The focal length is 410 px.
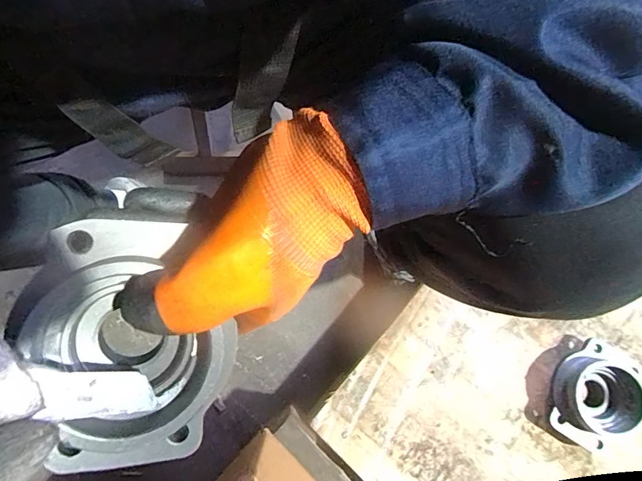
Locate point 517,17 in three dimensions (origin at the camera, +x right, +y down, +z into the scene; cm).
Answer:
(7.0, -8.0, 14.9)

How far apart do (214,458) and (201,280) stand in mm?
543

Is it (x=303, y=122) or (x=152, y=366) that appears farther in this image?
(x=152, y=366)

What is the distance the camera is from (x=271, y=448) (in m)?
0.448

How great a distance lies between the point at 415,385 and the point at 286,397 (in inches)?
7.77

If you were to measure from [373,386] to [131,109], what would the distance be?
0.409m

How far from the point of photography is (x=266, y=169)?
0.540 ft

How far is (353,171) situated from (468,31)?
7.0 centimetres

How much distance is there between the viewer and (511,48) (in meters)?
0.151

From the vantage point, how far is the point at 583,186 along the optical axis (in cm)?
16.8

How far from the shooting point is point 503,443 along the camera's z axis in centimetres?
49.9

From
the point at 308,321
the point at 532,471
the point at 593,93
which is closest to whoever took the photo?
the point at 593,93

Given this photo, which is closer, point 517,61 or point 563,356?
point 517,61

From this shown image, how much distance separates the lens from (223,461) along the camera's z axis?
0.594m

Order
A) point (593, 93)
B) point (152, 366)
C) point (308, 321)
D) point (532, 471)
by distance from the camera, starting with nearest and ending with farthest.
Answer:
point (593, 93) < point (152, 366) < point (532, 471) < point (308, 321)

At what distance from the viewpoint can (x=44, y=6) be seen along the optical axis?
0.149m

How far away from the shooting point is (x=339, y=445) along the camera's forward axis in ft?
1.643

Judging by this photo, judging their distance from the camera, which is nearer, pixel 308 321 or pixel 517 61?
pixel 517 61

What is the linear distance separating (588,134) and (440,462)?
17.91 inches

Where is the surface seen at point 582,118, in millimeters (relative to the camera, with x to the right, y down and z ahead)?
(99, -46, 158)

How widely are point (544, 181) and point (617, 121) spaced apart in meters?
0.032

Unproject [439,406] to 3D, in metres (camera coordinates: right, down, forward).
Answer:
(0.145, 0.205, 0.507)

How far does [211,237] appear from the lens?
162mm
